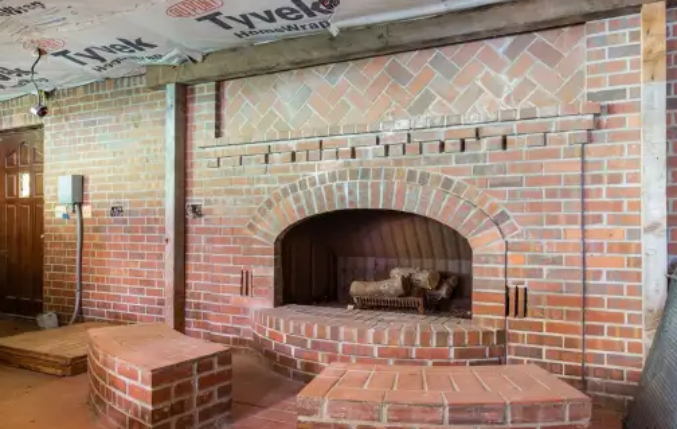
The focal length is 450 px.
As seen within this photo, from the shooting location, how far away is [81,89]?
4.83 meters

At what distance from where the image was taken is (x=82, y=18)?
10.4 ft

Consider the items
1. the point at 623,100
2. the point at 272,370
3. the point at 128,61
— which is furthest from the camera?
the point at 128,61

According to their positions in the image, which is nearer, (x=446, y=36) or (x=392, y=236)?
(x=446, y=36)

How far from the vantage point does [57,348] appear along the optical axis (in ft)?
12.1

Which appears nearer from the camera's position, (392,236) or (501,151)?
(501,151)

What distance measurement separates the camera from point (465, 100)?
2.96 m

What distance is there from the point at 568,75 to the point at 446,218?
3.77ft

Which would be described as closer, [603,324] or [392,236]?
[603,324]

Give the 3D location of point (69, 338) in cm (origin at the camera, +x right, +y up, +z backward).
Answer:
(-226, -104, -403)

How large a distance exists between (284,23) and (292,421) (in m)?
2.58

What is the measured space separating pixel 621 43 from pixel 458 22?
965 millimetres

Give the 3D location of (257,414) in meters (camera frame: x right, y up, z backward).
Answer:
(-0.47, -1.17, -2.71)

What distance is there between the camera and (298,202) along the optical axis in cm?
353

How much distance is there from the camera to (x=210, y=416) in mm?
2514

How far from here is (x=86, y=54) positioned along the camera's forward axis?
3.89m

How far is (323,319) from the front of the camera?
323cm

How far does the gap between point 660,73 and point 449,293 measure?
6.58 feet

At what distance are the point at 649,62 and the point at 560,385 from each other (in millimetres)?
1850

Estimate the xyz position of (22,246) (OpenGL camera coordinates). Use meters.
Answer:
(-3.65, -0.37, -5.57)

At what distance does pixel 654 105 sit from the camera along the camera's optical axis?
2.38m

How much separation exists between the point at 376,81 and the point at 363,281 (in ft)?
5.03

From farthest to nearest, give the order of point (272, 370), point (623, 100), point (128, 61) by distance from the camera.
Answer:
1. point (128, 61)
2. point (272, 370)
3. point (623, 100)
